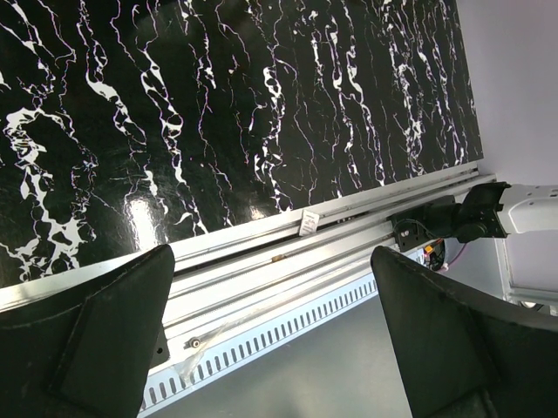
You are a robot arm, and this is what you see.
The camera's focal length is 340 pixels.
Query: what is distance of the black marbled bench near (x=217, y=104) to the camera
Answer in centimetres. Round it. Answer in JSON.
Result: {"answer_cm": 43}
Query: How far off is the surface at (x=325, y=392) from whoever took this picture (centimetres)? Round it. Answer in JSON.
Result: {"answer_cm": 49}
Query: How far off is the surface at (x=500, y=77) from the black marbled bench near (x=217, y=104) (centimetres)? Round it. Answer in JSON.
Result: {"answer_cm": 68}
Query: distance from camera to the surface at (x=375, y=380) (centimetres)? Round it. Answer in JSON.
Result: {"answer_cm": 55}
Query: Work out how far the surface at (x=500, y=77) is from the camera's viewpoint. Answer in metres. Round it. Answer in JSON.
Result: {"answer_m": 0.75}
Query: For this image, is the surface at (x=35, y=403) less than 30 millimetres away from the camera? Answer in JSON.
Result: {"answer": false}
